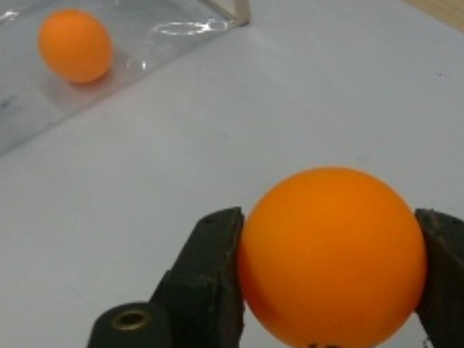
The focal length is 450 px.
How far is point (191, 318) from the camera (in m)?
0.071
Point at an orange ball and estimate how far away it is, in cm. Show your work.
Location: (74, 39)
Endpoints: (60, 76), (91, 14)
Apparent span = sqrt((91 - 60)^2 + (76 - 14)^2) = 69 px
Real span ≈ 4.0 cm
Distance = focal length * real span / apparent span = 450 * 4.0 / 69 = 26.1 cm
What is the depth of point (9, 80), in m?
0.273
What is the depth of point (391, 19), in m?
0.322
